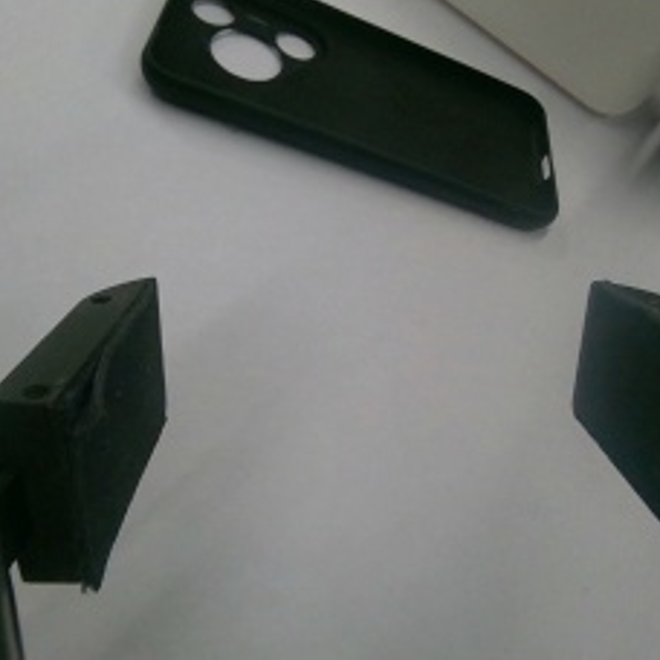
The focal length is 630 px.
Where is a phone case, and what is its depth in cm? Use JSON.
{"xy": [377, 102], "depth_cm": 25.3}
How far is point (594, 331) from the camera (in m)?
0.104
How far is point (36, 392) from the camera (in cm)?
7.0
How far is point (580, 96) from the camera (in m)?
0.304
